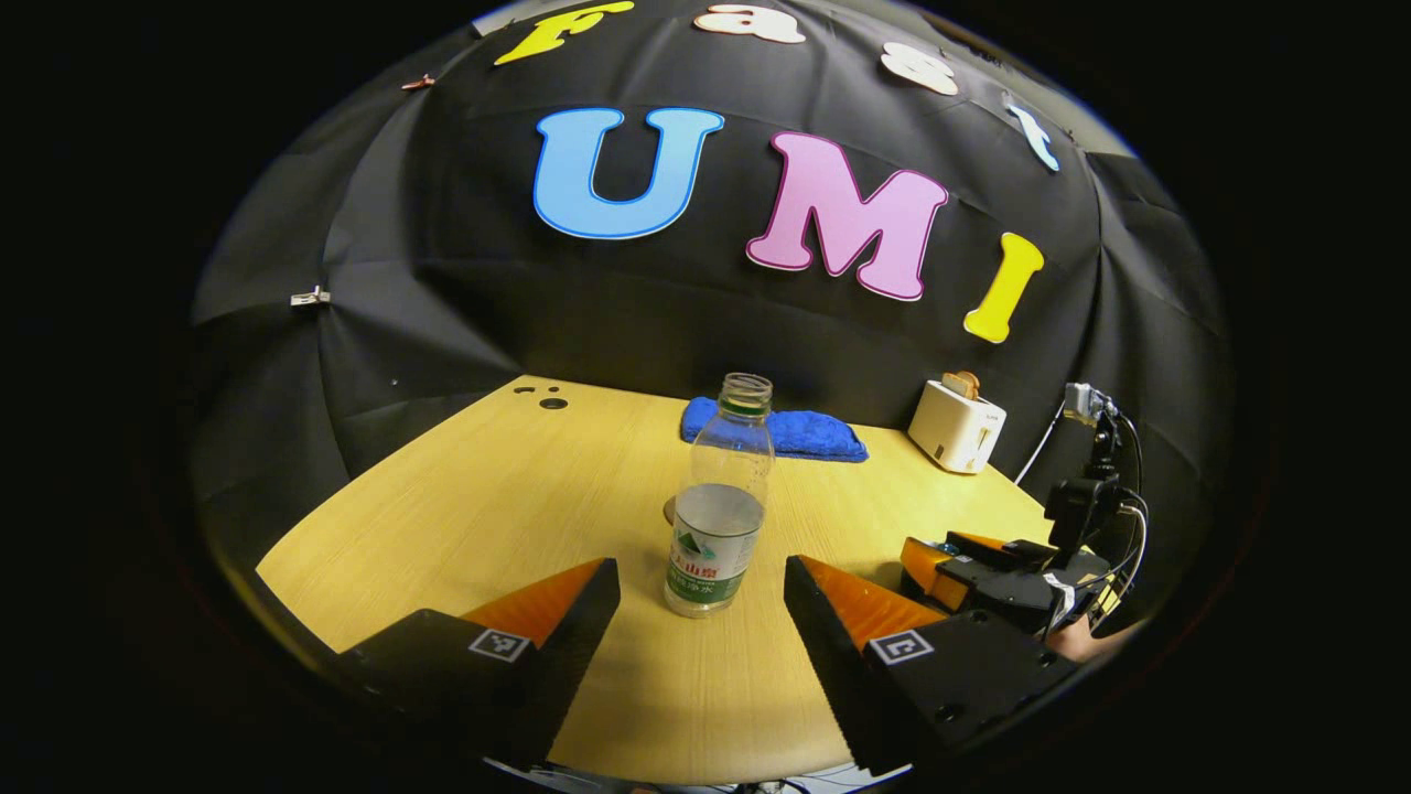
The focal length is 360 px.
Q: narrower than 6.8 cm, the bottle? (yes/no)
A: yes
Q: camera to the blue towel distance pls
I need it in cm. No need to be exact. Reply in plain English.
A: Depth: 60 cm.
